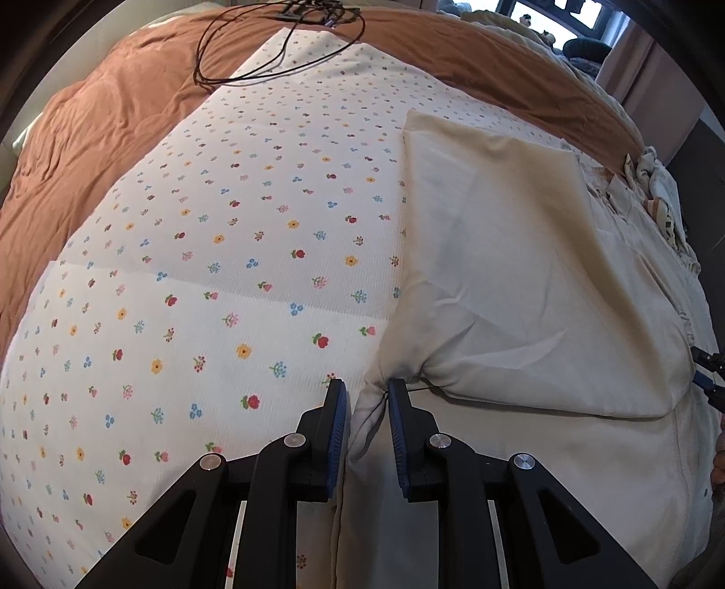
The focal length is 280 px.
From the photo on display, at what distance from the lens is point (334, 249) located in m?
0.16

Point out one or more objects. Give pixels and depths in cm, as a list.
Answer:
- bed [204, 272]: 13.5 cm

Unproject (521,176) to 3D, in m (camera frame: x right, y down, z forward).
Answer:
(0.156, -0.136, 0.216)

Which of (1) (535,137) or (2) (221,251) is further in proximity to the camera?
(1) (535,137)

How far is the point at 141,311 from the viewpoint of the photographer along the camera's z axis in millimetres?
117

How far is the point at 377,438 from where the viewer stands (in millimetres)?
108

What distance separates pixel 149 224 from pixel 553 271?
29.9cm

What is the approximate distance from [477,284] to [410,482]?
0.12m

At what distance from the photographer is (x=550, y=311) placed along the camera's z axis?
154 mm

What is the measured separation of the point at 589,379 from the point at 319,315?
175 mm

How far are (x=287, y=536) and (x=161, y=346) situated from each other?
0.361 ft

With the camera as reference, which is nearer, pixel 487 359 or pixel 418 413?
pixel 418 413

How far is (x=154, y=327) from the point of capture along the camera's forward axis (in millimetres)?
114

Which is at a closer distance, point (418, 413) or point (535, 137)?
point (418, 413)

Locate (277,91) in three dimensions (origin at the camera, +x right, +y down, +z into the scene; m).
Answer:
(-0.114, -0.301, 0.270)

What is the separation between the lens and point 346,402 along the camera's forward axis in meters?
0.11

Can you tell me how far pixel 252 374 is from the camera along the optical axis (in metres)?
0.11

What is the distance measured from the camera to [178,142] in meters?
0.20
